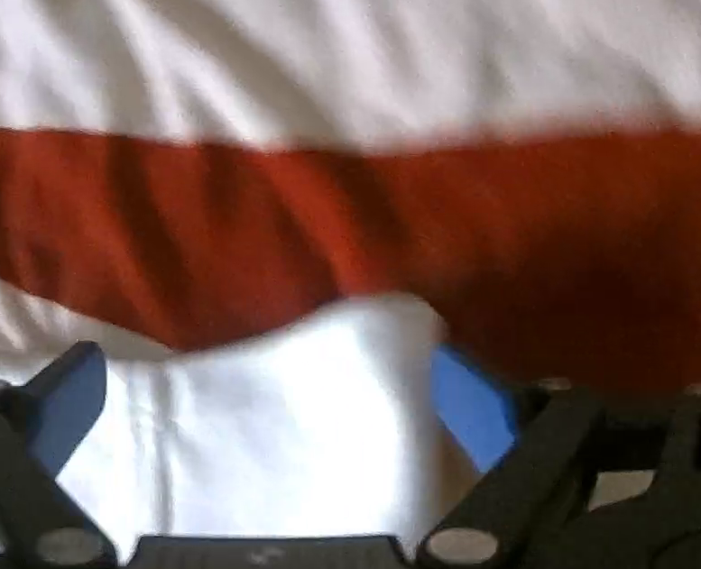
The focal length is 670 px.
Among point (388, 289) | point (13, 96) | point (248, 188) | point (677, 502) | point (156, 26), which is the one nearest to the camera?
point (677, 502)

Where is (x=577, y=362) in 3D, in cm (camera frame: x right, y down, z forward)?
(6.8, 2.4, 19.1)

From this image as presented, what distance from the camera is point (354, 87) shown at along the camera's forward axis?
0.249 m

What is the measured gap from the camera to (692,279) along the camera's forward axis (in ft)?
0.588

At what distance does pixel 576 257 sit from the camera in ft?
0.646

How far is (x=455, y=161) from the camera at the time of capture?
22.4 cm

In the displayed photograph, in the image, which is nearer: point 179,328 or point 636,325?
point 636,325

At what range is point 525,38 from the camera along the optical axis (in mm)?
216

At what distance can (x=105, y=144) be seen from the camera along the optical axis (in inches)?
12.09

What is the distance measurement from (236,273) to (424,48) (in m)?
0.113

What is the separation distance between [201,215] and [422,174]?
0.098 metres

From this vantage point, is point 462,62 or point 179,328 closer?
point 462,62

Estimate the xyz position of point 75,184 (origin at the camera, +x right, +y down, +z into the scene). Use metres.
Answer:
(-0.137, -0.048, 0.312)

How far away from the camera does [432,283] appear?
21.9 cm

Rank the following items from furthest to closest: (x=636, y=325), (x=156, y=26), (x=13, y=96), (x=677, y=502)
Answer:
(x=13, y=96)
(x=156, y=26)
(x=636, y=325)
(x=677, y=502)

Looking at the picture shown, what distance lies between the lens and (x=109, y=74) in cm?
31.5

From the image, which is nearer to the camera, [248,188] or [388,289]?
[388,289]

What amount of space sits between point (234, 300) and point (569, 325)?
0.128 metres

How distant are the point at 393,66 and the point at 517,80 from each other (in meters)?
0.050

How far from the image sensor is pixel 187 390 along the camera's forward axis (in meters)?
0.234

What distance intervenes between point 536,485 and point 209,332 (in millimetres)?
201

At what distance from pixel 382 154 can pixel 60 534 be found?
19.8 centimetres

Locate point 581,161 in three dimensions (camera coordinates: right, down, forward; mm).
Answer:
(74, -37, 200)
